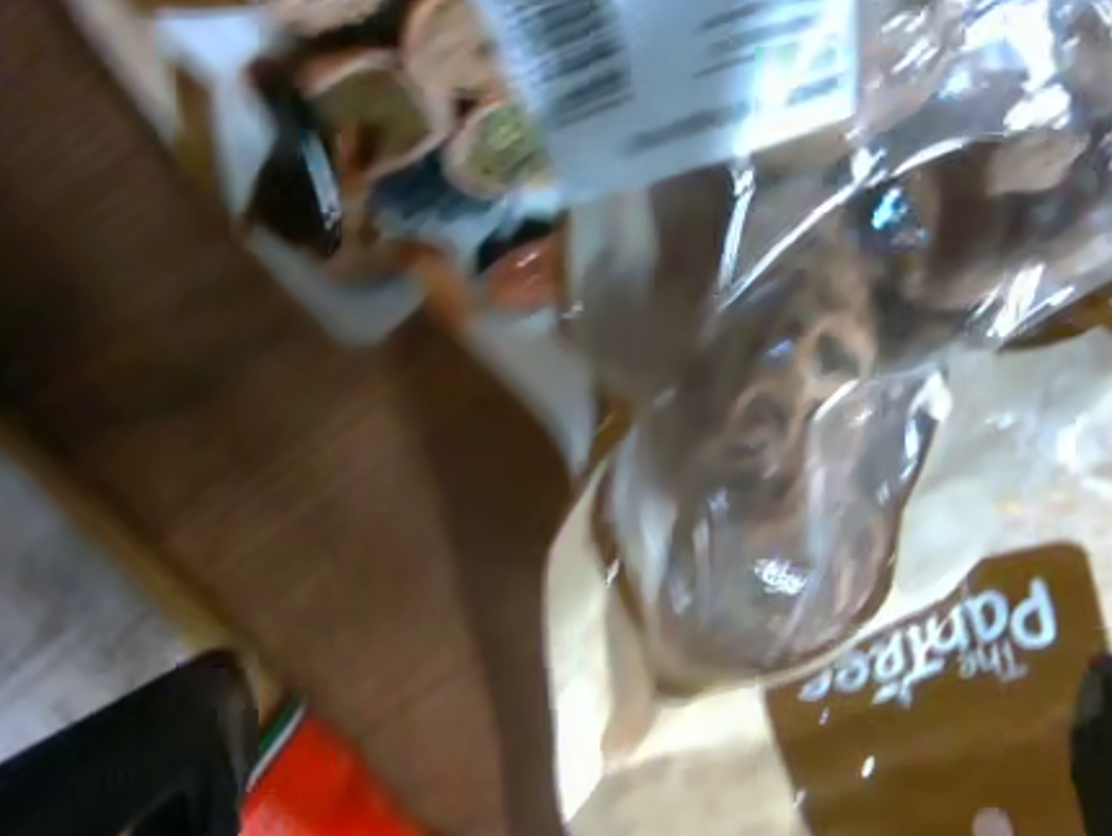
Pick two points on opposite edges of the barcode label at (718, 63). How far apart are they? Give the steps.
Actual span: about 4.8 cm
Edge pixels: (505, 63), (862, 63)
Span in the image = 862 - 505 = 357 px
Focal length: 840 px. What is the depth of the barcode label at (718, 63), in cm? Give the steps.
Depth = focal length * actual span / span in the image = 840 * 4.8 / 357 = 11.3 cm
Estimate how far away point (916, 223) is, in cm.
12.2
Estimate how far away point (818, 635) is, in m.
0.143
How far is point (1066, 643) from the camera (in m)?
0.167
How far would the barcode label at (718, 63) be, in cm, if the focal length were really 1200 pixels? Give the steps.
Depth = focal length * actual span / span in the image = 1200 * 4.8 / 357 = 16.1 cm
